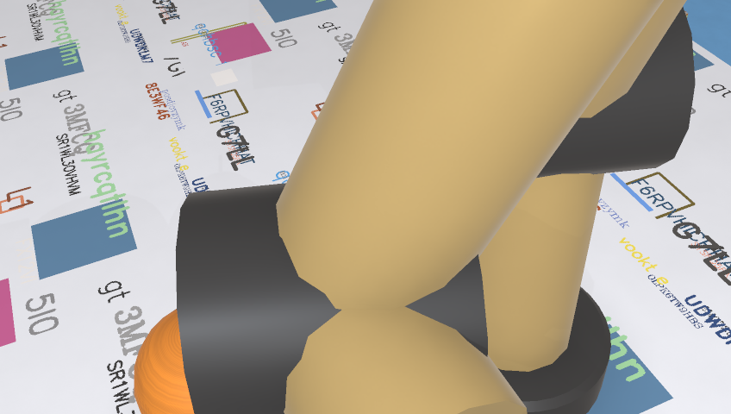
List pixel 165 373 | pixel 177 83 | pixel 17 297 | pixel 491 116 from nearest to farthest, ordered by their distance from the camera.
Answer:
1. pixel 491 116
2. pixel 165 373
3. pixel 17 297
4. pixel 177 83

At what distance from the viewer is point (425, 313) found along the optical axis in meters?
0.227

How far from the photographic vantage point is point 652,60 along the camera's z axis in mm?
288

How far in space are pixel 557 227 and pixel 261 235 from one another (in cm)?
16.1

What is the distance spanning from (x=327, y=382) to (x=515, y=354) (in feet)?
0.698

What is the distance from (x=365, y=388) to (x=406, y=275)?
0.033m

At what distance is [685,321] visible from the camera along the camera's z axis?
1.572 feet

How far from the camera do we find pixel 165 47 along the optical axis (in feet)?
2.461

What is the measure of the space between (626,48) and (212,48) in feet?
1.985

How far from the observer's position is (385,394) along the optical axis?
0.207m

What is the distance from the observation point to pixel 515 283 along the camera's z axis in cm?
37.0

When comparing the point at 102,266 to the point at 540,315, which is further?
the point at 102,266

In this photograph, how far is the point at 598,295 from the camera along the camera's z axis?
19.60 inches

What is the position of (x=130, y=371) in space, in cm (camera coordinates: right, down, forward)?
(-14.4, 10.0, 47.2)

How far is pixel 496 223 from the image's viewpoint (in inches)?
8.66

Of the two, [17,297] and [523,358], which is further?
[17,297]

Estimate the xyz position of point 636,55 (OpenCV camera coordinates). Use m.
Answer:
(0.090, -0.050, 0.257)

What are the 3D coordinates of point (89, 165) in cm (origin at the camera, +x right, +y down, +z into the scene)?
(-22.3, -3.4, 62.2)

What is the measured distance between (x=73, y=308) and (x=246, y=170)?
169mm

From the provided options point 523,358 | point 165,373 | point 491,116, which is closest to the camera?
point 491,116

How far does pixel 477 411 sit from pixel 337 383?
39 mm

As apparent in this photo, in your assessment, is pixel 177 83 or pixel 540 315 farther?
pixel 177 83

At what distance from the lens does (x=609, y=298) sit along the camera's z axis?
49.5 centimetres
